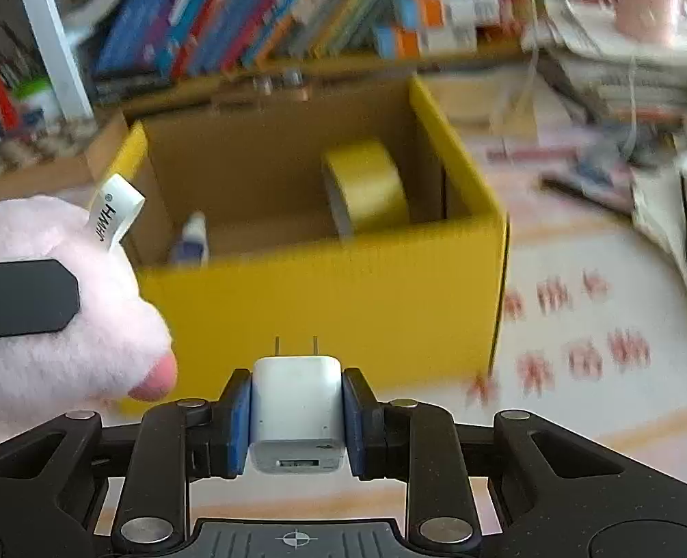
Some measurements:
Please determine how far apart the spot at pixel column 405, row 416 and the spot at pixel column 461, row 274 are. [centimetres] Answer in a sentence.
The real-world distance between the spot at pixel column 405, row 416 and the spot at pixel column 461, row 274 is approximately 16 centimeters.
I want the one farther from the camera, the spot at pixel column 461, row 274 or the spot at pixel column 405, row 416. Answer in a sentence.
As for the spot at pixel column 461, row 274 and the spot at pixel column 405, row 416, the farther away is the spot at pixel column 461, row 274.
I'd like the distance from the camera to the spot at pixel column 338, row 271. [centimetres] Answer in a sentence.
The spot at pixel column 338, row 271 is at a depth of 24 centimeters.
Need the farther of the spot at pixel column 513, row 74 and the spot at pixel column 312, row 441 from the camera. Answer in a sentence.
Comparing the spot at pixel column 312, row 441 and the spot at pixel column 513, row 74, the more distant object is the spot at pixel column 513, row 74.
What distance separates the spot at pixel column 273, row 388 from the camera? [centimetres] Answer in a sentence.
The spot at pixel column 273, row 388 is at a depth of 12 centimeters.
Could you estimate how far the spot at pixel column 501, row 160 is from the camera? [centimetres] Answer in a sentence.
The picture puts the spot at pixel column 501, row 160 at a depth of 50 centimeters.
